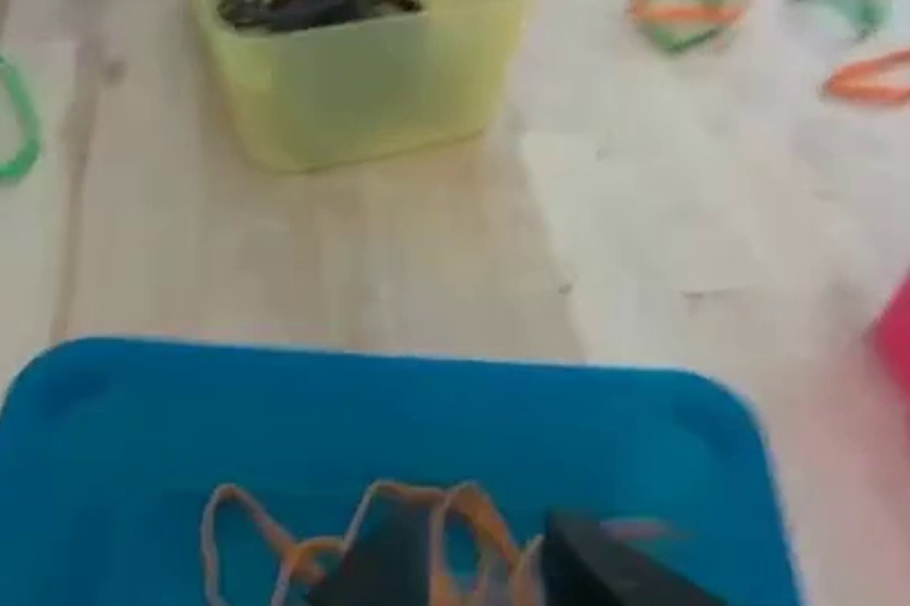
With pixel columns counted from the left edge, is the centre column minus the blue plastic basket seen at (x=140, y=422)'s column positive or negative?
positive

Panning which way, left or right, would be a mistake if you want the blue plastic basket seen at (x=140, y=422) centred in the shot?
right

